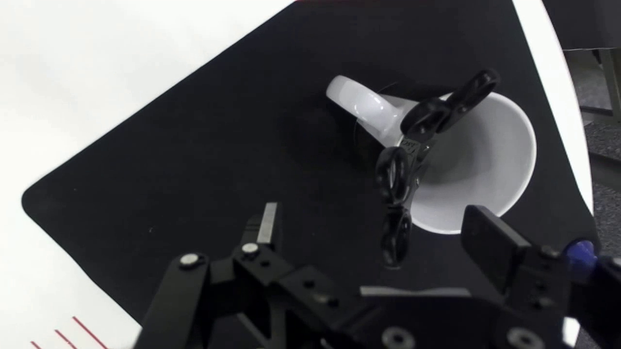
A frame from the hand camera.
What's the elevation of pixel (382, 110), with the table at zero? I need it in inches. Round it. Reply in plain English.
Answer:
Measured up from the table, pixel (382, 110) is at 4 inches.
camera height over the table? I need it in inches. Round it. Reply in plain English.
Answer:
The lens's height over the table is 11 inches.
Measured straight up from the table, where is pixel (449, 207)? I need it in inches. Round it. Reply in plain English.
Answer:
Relative to the table, the height of pixel (449, 207) is 3 inches.
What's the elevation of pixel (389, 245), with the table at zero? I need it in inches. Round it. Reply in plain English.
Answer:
Measured up from the table, pixel (389, 245) is at 6 inches.
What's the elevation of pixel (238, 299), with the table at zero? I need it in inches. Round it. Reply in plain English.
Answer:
Measured up from the table, pixel (238, 299) is at 7 inches.
